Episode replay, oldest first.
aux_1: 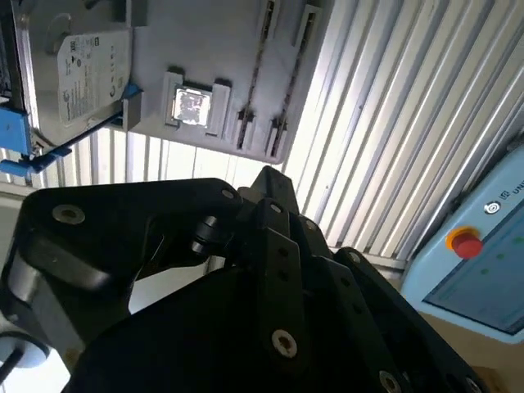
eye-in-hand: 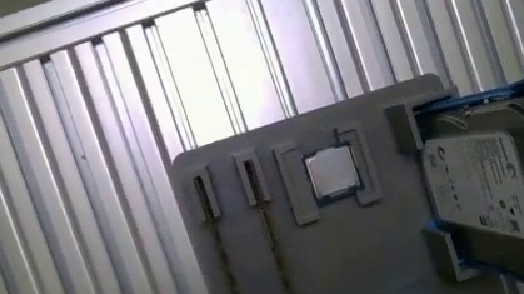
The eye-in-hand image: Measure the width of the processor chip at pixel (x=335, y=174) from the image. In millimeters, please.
Approximately 33 millimetres
